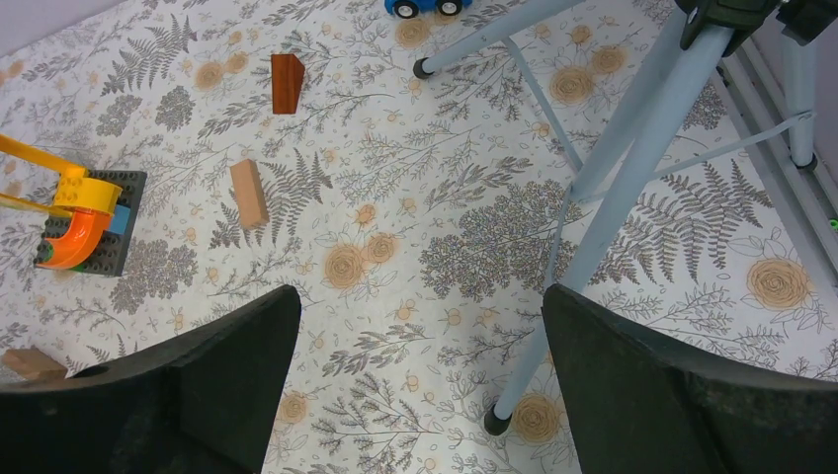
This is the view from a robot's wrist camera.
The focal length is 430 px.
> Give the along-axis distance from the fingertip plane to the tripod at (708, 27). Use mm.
around 69 mm
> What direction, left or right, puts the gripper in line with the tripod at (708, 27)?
right
